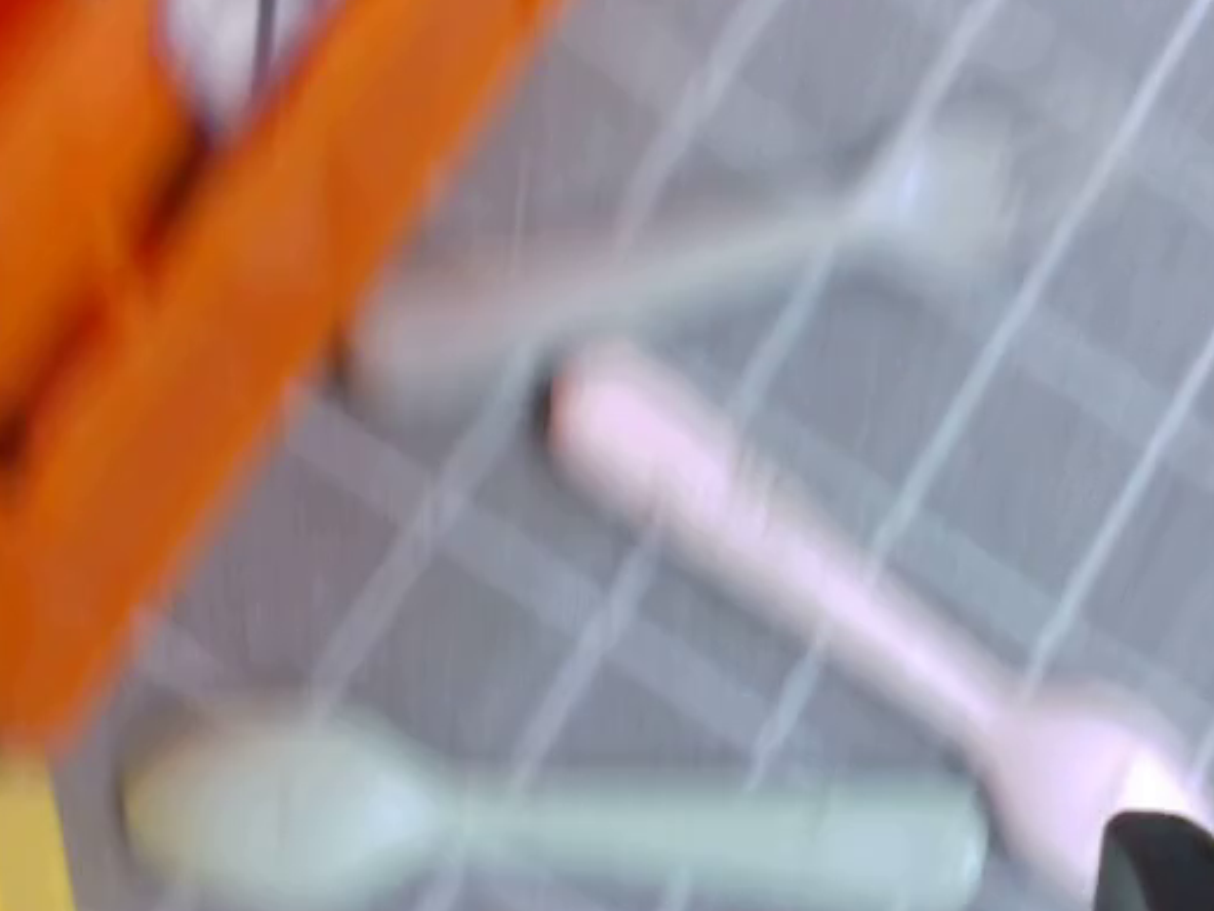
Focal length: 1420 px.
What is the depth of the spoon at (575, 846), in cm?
27.4
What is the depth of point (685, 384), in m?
0.291
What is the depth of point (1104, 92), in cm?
30.7
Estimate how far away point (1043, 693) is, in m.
0.290
